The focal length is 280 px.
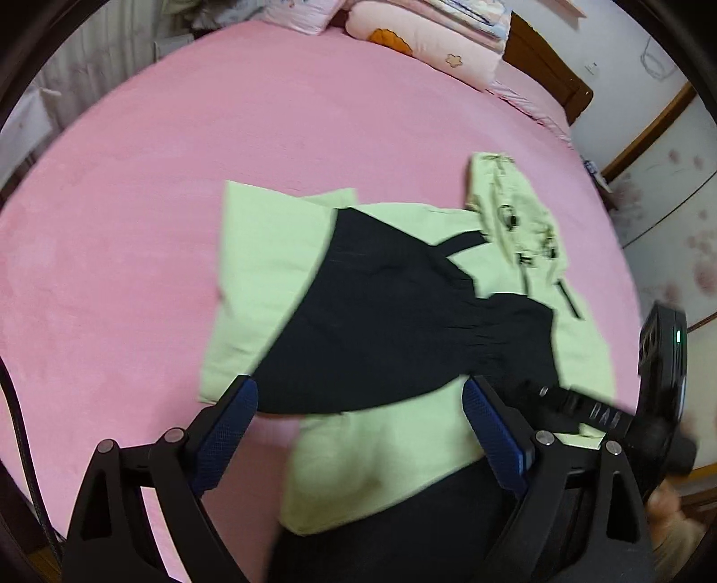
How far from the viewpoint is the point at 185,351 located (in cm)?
18.3

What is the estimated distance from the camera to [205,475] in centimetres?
6.0

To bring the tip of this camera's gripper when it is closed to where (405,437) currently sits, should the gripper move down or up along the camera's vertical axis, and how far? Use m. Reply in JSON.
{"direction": "down", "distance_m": 0.064}

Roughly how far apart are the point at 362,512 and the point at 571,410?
0.16 metres

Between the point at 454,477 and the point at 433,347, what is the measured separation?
0.383 feet

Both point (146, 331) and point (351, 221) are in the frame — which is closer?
point (146, 331)

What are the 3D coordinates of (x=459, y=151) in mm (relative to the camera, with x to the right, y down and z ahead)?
(192, -288, 435)

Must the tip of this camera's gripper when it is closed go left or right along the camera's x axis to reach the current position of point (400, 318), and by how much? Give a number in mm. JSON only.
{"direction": "right", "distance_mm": 36}

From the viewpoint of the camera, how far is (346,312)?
213mm

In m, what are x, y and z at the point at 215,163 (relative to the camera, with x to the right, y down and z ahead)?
(-0.164, -0.164, 0.260)

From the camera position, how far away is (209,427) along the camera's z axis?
7.1 centimetres

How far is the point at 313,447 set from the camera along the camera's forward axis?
177 millimetres

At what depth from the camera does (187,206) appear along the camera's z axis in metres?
0.23

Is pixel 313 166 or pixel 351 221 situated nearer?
pixel 351 221

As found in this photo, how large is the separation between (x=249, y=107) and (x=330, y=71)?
0.893 ft

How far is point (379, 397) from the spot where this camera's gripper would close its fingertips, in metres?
0.07

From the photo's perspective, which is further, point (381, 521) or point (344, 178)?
point (344, 178)

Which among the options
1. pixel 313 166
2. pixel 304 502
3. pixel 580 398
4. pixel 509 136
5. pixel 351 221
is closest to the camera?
pixel 580 398

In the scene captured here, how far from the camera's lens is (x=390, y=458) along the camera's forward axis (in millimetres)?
177

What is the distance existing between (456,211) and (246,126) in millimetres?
307

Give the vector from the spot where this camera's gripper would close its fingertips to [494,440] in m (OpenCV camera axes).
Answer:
(0.046, 0.010, -0.054)

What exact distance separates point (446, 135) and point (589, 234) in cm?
49.2

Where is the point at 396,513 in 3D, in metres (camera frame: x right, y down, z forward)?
(0.030, 0.157, 0.163)

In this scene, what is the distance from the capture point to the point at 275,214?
23.4 cm

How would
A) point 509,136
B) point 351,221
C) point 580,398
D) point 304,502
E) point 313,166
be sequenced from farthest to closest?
point 509,136, point 313,166, point 351,221, point 304,502, point 580,398

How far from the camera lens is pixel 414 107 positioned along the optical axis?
470 mm

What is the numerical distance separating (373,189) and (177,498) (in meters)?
0.33
